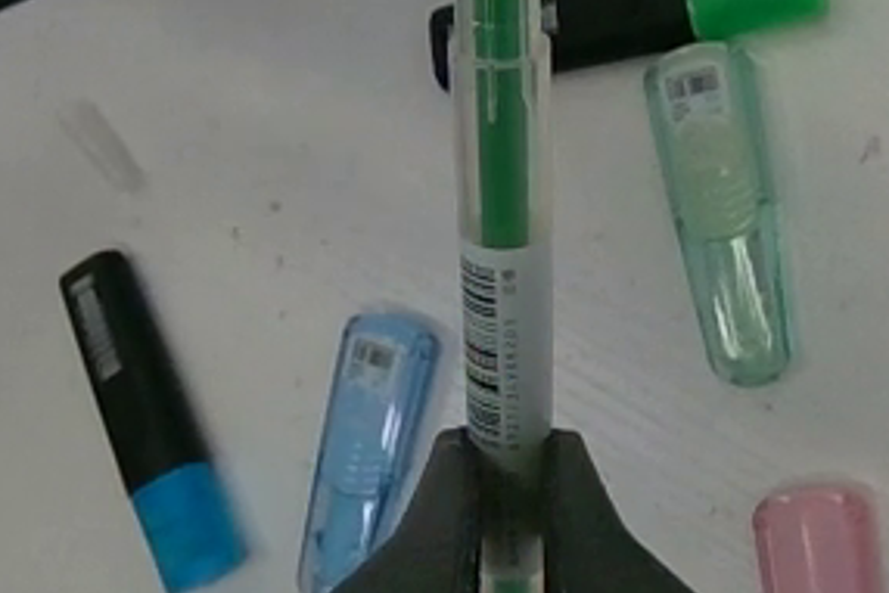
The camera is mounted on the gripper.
**Question:** At what distance from the camera does the pale blue highlighter at pixel (377,402) appear?
**Answer:** Roughly 33.2 cm.

**Question:** the black-capped highlighter at pixel (138,389), width
**Answer:** Roughly 2.6 cm.

**Question:** Based on this photo, what's the distance between the pale blue highlighter at pixel (377,402) and the black-capped highlighter at pixel (138,389)?
**Answer:** Roughly 7.9 cm.

